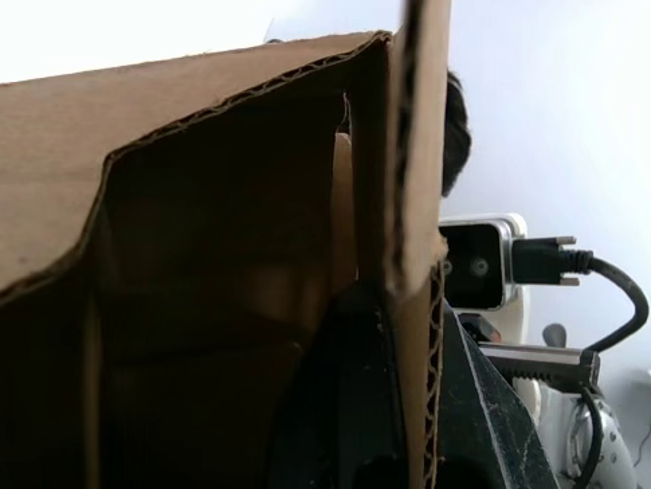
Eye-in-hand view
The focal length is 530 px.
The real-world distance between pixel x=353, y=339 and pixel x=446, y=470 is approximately 2 cm.
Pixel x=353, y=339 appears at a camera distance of 7 cm.
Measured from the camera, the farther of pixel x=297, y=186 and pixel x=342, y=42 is pixel x=297, y=186.
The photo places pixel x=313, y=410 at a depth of 7 cm.
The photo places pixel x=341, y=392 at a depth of 7 cm.
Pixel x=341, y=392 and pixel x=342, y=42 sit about 5 cm from each other.
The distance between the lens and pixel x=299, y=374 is 7 cm.
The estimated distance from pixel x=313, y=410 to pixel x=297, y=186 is 7 cm.
